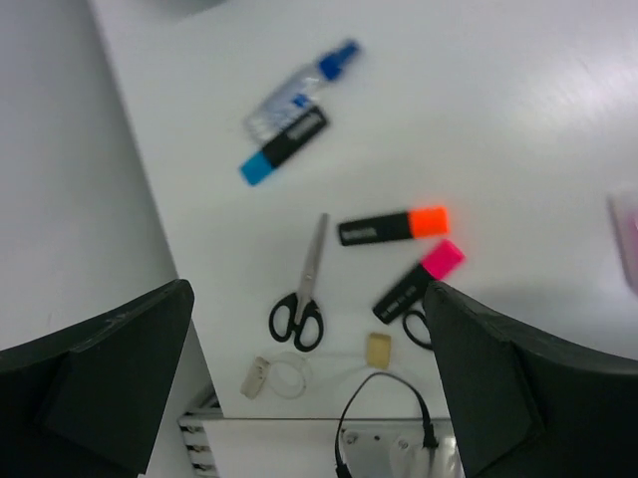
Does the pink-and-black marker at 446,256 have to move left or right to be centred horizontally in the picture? left
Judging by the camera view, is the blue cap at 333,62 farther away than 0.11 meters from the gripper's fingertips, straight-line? yep
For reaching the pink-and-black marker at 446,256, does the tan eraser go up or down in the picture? up
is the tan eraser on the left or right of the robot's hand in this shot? right
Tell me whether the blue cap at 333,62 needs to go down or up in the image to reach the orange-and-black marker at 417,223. down
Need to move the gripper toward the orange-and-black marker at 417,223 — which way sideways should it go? right
